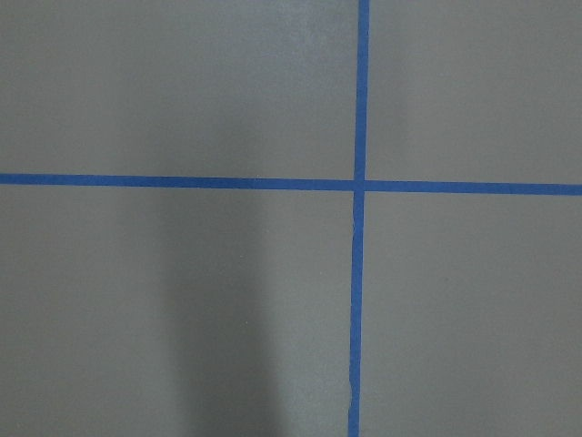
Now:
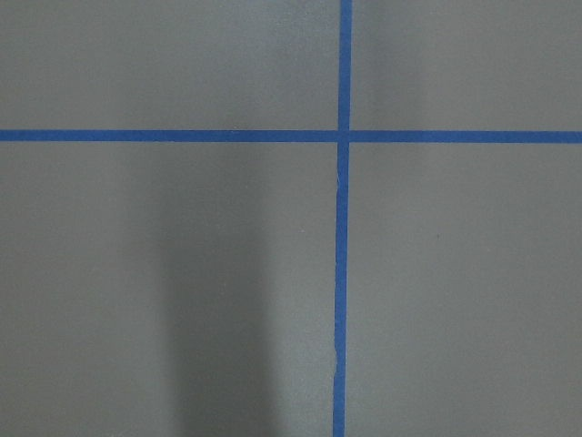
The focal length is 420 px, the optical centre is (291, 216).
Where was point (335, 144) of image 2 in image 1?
[351, 192]
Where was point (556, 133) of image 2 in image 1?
[556, 185]
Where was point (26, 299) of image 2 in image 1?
[58, 335]
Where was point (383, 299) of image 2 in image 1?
[395, 337]
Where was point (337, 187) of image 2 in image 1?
[353, 232]
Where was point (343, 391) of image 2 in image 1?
[357, 423]
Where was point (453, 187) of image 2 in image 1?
[460, 234]
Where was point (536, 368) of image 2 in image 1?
[537, 402]
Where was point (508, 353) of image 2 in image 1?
[511, 389]
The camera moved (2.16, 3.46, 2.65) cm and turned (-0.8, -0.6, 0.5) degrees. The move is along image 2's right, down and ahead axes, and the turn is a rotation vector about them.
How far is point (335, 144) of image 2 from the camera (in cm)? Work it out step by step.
Same point in image 1: (351, 192)
Lens distortion: small
Corrected for the turn = (351, 192) rotated by (0.8, 0.6, -0.5) degrees = (355, 186)
Shift in y = 186 - 144 = 42 px
Pixels from centre = 186 - 216 = -30 px
Depth = (focal length × move down - pixels from centre × move ahead) / shift = (420 × 3.46 - (-30) × 2.65) / 42 = (1453.2 - (-79.5)) / 42 = 1532.7 / 42 = 36.5 cm
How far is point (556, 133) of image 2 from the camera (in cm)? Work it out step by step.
Same point in image 1: (556, 185)
Lens distortion: small
Corrected for the turn = (556, 185) rotated by (0.8, 0.6, -0.5) degrees = (562, 177)
Shift in y = 177 - 133 = 44 px
Pixels from centre = 177 - 216 = -39 px
Depth = (focal length × move down - pixels from centre × move ahead) / shift = (420 × 3.46 - (-39) × 2.65) / 44 = (1453.2 - (-103.35)) / 44 = 1556.55 / 44 = 35.4 cm
